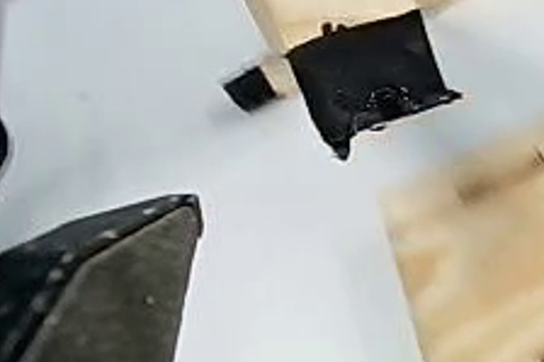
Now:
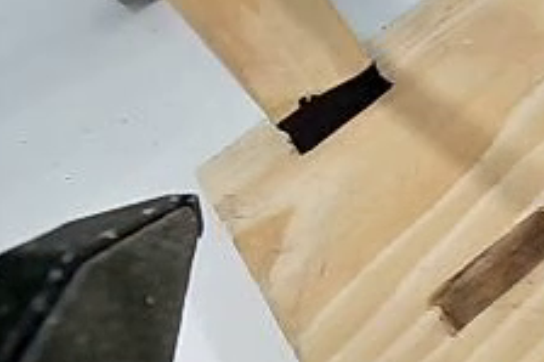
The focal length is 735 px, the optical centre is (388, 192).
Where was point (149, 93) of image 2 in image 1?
[266, 204]
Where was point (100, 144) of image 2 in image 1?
[220, 249]
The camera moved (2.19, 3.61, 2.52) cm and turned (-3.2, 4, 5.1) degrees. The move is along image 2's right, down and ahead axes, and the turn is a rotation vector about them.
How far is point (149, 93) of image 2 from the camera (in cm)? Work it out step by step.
In image 1: (266, 204)
Lens distortion: small
Without the rotation = (266, 204) rotated by (3.2, -4, -5.1) degrees = (212, 176)
Parallax in y = 176 - 93 = 83 px
Pixels from centre = 176 - 192 = -16 px
Depth = (focal length * move down - pixels from centre * move ahead) / parallax = (735 * 3.61 - (-16) * 2.52) / 83 = (2653.35 - (-40.32)) / 83 = 2693.67 / 83 = 32.5 cm
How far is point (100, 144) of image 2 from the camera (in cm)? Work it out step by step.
In image 1: (220, 249)
Lens distortion: small
Without the rotation = (220, 249) rotated by (3.2, -4, -5.1) degrees = (170, 226)
Parallax in y = 226 - 144 = 82 px
Pixels from centre = 226 - 192 = 34 px
Depth = (focal length * move down - pixels from centre * move ahead) / parallax = (735 * 3.61 - 34 * 2.52) / 82 = (2653.35 - 85.68) / 82 = 2567.67 / 82 = 31.3 cm
